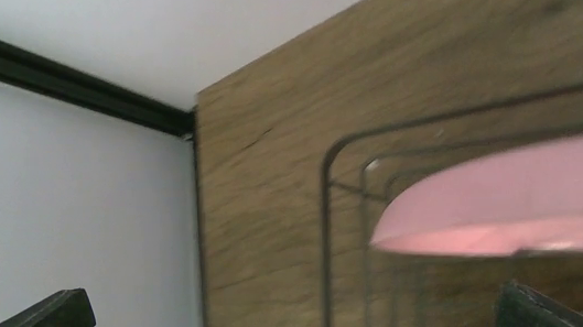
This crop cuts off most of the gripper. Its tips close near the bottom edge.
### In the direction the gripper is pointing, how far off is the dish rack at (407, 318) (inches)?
~6.8 inches

